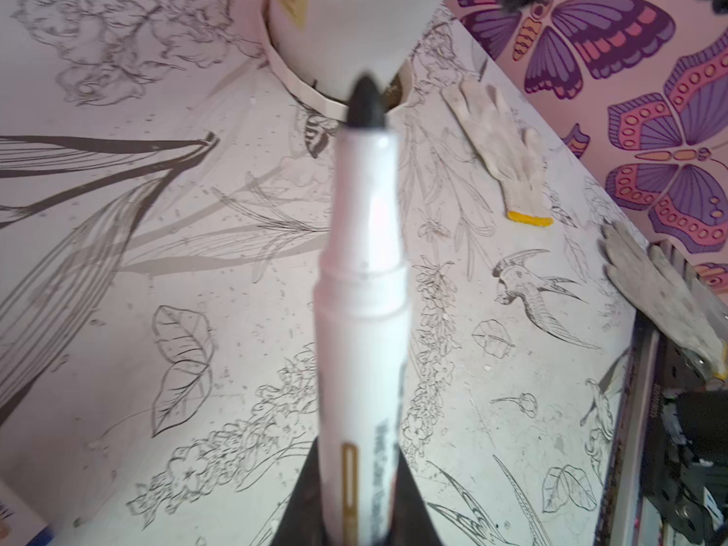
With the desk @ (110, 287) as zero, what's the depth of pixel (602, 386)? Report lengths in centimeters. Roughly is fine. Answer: approx. 17 cm
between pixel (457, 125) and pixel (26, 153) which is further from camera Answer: pixel (457, 125)
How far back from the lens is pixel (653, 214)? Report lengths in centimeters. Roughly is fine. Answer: approx. 54 cm
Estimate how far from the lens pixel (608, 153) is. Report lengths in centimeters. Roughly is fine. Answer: approx. 53 cm
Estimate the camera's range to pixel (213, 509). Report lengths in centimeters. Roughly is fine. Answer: approx. 17 cm
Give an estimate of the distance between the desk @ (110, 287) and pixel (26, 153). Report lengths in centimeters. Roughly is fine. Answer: approx. 9 cm
